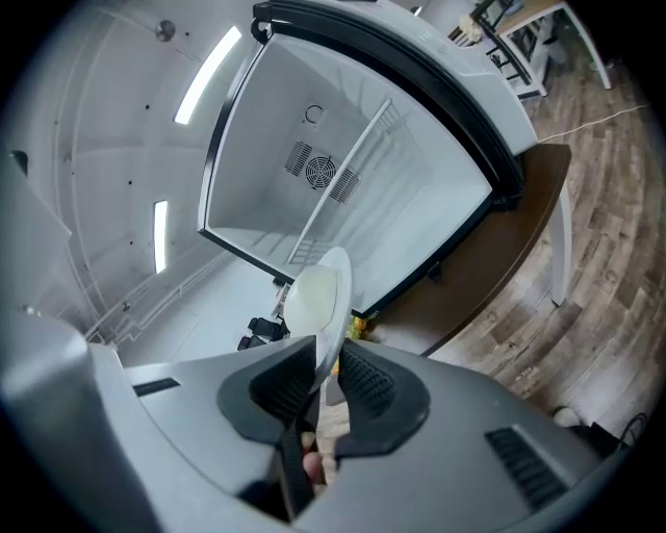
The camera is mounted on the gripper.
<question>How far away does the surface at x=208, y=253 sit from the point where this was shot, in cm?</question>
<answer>410.7 centimetres, roughly.</answer>
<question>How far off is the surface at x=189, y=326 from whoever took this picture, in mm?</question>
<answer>Somewhere near 2699 millimetres.</answer>
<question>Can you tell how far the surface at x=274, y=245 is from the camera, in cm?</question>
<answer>I'd estimate 37.4 centimetres.</answer>
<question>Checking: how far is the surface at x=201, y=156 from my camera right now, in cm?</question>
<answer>I'd say 250.0 centimetres.</answer>
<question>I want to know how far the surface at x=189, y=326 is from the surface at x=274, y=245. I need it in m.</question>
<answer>That's roughly 4.079 metres.</answer>
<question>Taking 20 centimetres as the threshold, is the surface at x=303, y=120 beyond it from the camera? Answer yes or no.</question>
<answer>Yes</answer>
